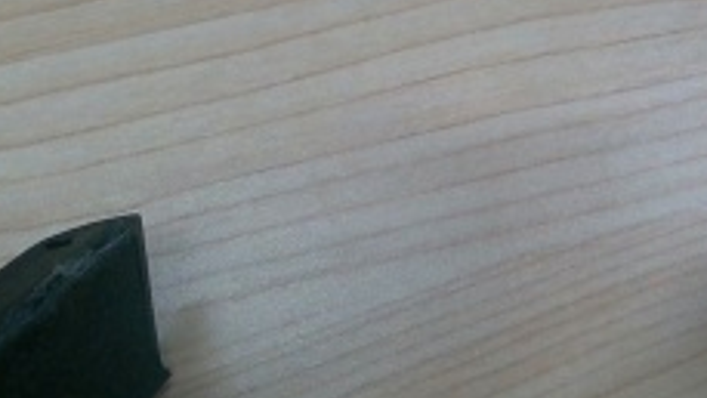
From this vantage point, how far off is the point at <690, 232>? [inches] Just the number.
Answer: 4.0
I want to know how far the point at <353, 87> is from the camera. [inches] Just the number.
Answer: 4.7
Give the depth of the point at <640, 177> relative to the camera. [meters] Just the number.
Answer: 0.108
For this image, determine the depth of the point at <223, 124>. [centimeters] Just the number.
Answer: 11.8
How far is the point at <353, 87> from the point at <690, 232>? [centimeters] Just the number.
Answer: 6.2
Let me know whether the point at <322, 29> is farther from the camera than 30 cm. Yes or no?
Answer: no
